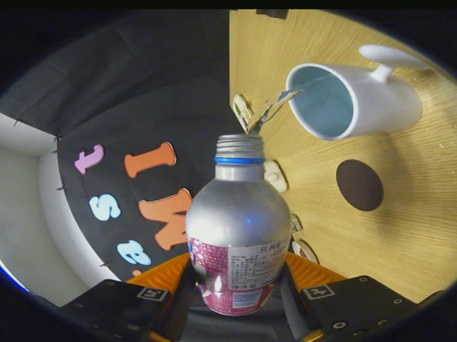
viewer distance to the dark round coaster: 184 millimeters.
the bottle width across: 57 millimeters.
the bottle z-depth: 85 millimeters.
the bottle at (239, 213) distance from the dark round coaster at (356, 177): 181 millimeters.
